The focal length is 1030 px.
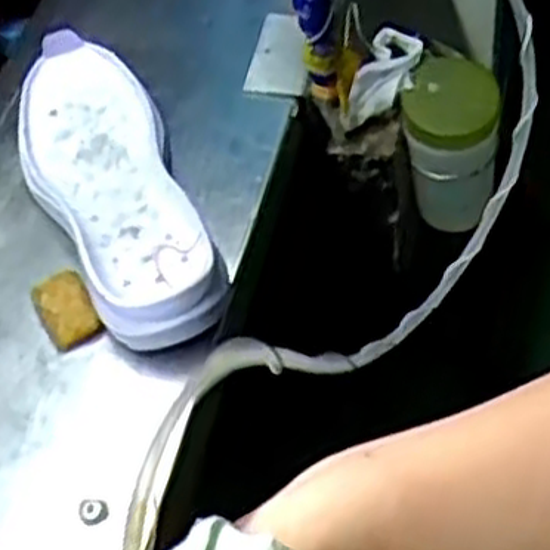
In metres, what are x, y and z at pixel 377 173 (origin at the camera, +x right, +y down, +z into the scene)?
(0.081, -0.080, 0.805)

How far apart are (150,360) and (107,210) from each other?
0.374 ft

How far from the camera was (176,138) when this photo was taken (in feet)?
2.434

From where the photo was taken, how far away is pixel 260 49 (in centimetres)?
79.0

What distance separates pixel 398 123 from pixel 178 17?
0.240m

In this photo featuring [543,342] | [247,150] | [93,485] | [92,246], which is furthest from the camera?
[543,342]

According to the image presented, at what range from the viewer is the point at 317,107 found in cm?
76.7

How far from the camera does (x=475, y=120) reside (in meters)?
0.780

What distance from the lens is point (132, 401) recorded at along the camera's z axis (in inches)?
24.60

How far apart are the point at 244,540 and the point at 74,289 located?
36.6 cm

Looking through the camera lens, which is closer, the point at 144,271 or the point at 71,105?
the point at 144,271

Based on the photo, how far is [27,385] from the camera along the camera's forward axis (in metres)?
0.647

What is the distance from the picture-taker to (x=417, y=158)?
811 mm

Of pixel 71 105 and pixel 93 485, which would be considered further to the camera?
pixel 71 105

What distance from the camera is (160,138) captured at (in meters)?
0.727

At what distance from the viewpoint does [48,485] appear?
599 mm

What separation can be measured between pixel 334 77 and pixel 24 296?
0.264 meters

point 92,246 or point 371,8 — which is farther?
point 371,8

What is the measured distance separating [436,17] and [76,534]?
2.710 ft

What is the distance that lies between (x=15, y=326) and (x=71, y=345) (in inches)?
1.68

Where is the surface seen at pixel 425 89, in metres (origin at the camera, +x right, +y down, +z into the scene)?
(0.115, -0.142, 0.779)

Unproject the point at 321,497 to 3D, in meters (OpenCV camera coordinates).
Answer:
(0.015, 0.073, 0.339)

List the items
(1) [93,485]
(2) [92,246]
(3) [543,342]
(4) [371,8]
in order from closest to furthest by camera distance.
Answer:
(1) [93,485] → (2) [92,246] → (4) [371,8] → (3) [543,342]
